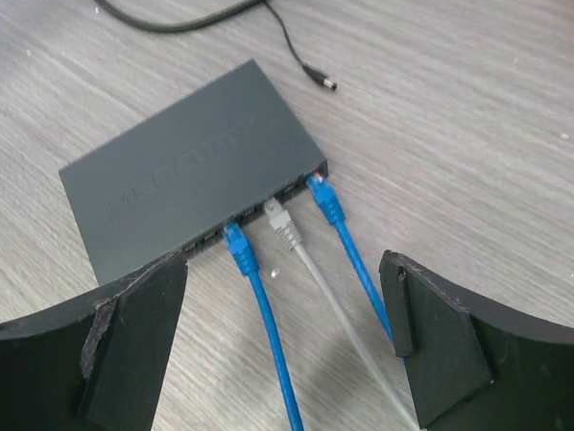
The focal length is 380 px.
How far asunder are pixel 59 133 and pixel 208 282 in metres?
0.184

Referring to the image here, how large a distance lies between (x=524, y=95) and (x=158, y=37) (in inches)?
11.43

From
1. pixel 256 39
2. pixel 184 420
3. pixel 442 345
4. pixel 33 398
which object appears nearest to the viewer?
pixel 33 398

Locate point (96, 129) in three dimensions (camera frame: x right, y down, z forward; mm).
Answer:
(-151, -69, 299)

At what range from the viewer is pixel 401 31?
287mm

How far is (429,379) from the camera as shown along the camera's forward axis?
3.97 inches

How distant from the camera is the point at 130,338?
3.87 inches

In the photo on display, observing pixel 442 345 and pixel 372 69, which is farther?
pixel 372 69

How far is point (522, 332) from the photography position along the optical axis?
0.069 metres

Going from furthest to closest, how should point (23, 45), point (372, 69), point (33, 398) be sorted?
point (23, 45)
point (372, 69)
point (33, 398)

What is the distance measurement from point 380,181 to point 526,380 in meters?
0.194

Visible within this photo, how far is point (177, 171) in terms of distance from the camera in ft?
0.799

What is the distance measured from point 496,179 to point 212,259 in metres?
0.188

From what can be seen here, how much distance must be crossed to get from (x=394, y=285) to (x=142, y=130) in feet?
0.672

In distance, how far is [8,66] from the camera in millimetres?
340

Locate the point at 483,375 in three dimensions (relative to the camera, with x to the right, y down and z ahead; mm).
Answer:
(39, 31, 73)

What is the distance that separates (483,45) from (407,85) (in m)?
0.064

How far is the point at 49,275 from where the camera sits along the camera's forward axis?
25.9cm

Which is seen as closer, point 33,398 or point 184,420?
point 33,398

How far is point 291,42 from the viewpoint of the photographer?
0.981 feet

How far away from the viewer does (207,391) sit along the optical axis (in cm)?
21.7

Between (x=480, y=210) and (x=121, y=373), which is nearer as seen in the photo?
(x=121, y=373)

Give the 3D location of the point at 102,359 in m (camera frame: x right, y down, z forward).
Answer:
(-0.042, 0.032, 0.084)
